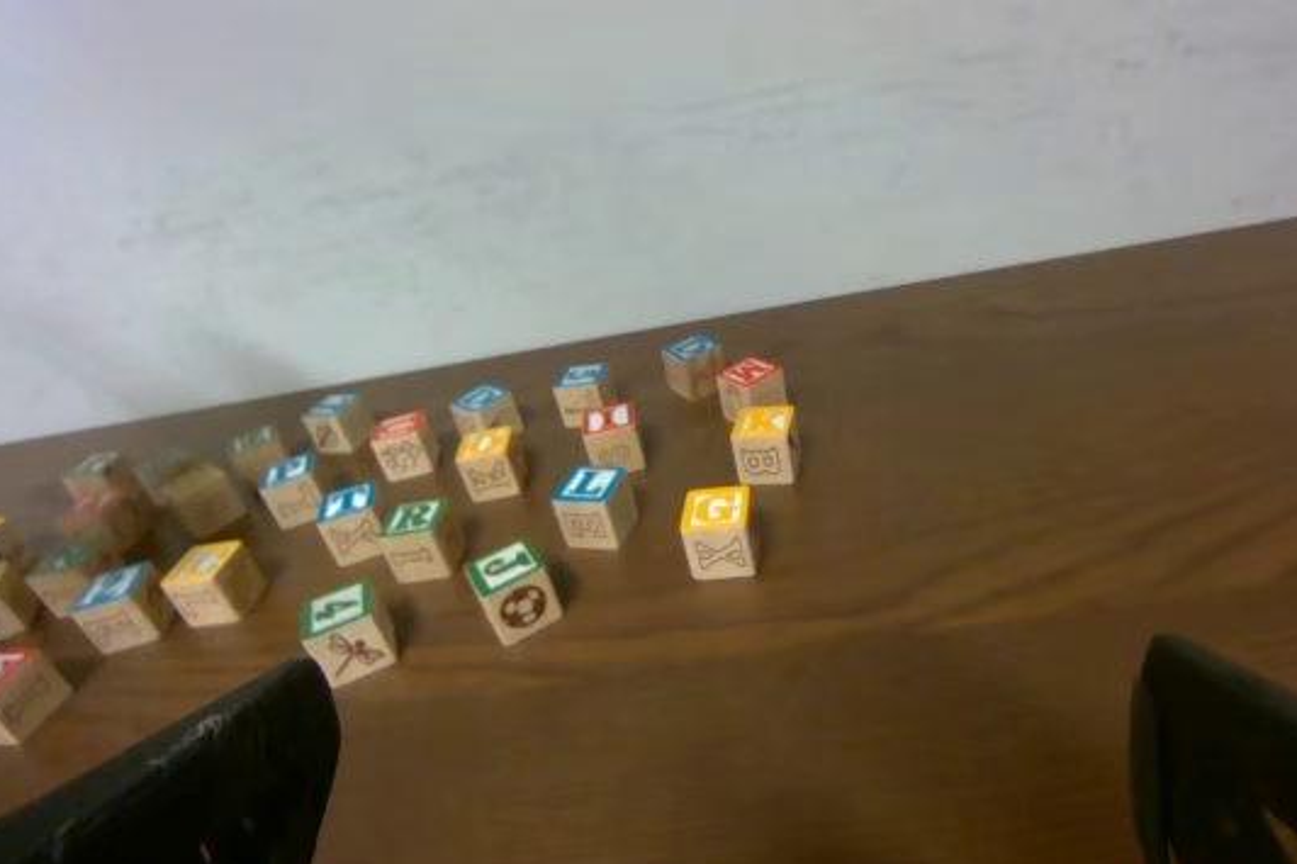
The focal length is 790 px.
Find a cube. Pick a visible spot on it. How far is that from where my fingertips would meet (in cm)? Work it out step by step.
Where the fingertips would meet: pixel (715, 724), depth: about 9.5 cm
Cube: pixel (512, 585), depth: about 34.1 cm
Ahead = object depth - fingertip depth = 34.1 - 9.5 = 24.6 cm
Right of the fingertips: about -8.8 cm
Down from the fingertips: about 3.0 cm
Total distance = sqrt(ahead^2 + right^2 + down^2) = sqrt(24.6^2 + (-8.8)^2 + 3.0^2) = 26.3 cm
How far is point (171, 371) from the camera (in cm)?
64.2
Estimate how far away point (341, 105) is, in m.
0.540
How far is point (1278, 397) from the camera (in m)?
0.396
